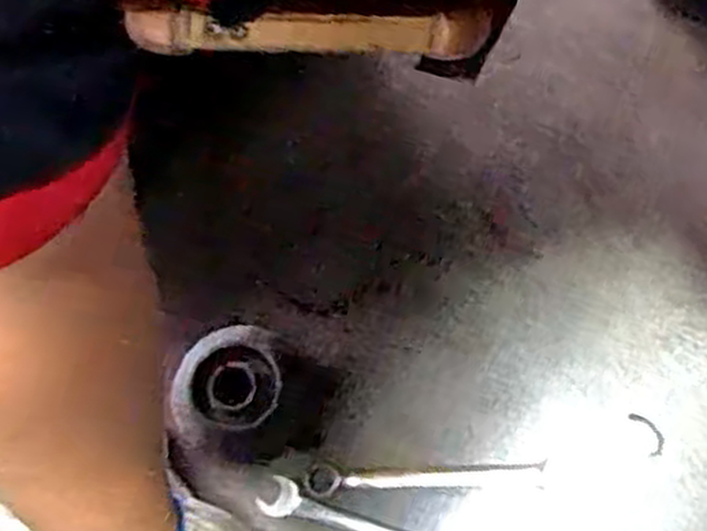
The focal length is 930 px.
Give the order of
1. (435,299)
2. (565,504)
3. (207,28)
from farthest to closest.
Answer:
(435,299) > (565,504) > (207,28)

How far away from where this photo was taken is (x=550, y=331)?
0.619 metres

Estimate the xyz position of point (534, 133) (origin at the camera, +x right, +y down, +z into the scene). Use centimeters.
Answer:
(12.8, -9.4, 65.9)

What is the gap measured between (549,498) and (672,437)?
90 millimetres

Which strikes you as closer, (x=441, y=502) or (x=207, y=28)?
(x=207, y=28)

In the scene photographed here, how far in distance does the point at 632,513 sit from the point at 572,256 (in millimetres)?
176

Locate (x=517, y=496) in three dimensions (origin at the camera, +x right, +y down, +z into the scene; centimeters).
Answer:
(10.5, 14.8, 58.7)

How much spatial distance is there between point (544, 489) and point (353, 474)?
4.86 inches

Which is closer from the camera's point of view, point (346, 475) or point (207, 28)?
point (207, 28)

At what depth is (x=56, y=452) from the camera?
34.3 cm

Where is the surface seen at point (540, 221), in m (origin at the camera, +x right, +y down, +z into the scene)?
(0.131, -0.031, 0.643)

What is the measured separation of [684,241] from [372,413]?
0.246 meters

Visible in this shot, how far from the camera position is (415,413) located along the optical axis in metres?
0.619

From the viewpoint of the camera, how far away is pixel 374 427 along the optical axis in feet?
2.026

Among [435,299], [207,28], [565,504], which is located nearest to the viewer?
[207,28]

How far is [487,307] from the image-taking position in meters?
0.633

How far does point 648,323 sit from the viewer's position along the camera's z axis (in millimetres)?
607

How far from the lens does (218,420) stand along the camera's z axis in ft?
1.921

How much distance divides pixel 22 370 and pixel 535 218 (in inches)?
16.22

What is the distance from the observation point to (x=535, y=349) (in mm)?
616

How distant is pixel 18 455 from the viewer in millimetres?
333

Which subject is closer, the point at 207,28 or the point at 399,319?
the point at 207,28

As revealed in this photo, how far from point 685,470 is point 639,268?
0.138 metres
